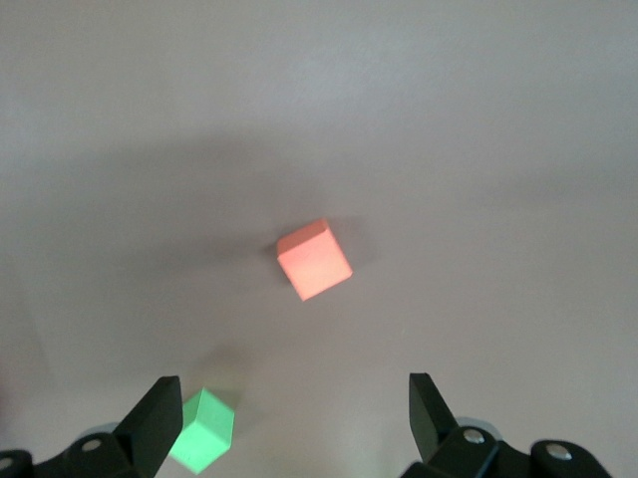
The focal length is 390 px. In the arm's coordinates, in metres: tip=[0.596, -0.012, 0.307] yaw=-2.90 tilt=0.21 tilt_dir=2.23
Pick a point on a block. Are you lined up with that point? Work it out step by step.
Block: at (311, 258)
Going straight down, the gripper lands at: (286, 213)
Gap right in the image ≈ 0.024 m
Gap up in the image ≈ -0.038 m
Image right, in the arm's axes = (cos(yaw), sin(yaw)) = (cos(-2.90), sin(-2.90)) = (-0.971, -0.239)
Image up, in the arm's axes = (-sin(yaw), cos(yaw)) = (0.239, -0.971)
Move = gap right × image right + gap up × image up = 0.024 × (-0.971, -0.239) + (-0.038) × (0.239, -0.971) = (-0.032, 0.031) m
New position = tip + move = (0.596, -0.012) + (-0.032, 0.031) = (0.564, 0.019) m
Length of the move = √((-0.032)² + 0.031²) = 0.045 m
Lined up (within 0.02 m)? 0.045 ≥ 0.02, so no
